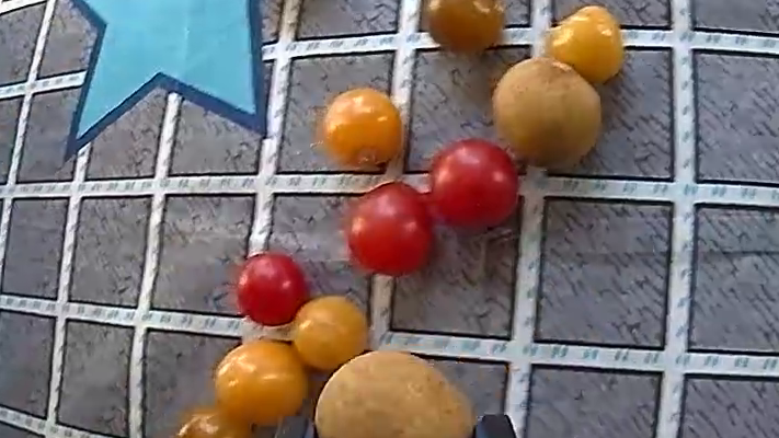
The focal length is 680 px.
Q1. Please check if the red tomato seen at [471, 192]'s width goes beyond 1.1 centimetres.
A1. Yes

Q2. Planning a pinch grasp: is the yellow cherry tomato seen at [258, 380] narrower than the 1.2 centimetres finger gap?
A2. No

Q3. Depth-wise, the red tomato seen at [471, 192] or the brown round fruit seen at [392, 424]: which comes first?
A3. The brown round fruit

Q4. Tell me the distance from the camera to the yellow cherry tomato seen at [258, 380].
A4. 17.4 centimetres

